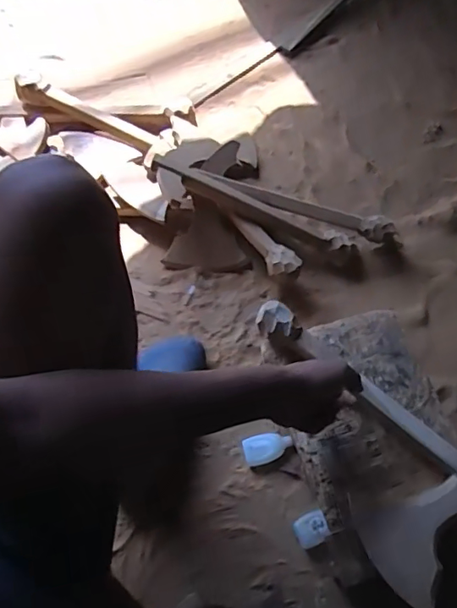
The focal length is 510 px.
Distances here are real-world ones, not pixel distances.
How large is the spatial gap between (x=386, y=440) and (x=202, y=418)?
295mm

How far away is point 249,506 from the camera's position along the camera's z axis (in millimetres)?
765

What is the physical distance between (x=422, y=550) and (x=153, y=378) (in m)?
0.383

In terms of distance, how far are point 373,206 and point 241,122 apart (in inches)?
12.77

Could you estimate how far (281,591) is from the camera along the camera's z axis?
28.13 inches

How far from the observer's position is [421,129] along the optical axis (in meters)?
1.062

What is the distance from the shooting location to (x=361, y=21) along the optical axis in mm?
1209

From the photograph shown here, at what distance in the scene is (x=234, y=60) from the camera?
115.6 centimetres

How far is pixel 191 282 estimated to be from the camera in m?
0.939

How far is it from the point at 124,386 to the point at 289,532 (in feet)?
1.451

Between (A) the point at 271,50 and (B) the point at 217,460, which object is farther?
(A) the point at 271,50

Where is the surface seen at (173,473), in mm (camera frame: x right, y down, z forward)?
(-73, 261, 783)

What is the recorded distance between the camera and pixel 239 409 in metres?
0.496

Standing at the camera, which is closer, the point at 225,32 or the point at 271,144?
the point at 271,144

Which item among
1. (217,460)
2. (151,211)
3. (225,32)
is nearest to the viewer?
(217,460)

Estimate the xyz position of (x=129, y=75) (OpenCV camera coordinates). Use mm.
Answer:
(-192, -479, 1158)

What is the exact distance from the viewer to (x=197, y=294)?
0.926 meters

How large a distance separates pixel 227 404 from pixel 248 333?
409 mm

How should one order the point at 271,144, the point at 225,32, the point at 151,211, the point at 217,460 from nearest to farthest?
the point at 217,460, the point at 151,211, the point at 271,144, the point at 225,32

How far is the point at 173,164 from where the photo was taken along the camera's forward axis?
91.4 cm

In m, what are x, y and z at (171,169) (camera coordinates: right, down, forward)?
(-0.081, -0.218, 0.884)

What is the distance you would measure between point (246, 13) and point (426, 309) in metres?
0.841

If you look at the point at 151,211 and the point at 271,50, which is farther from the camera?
the point at 271,50
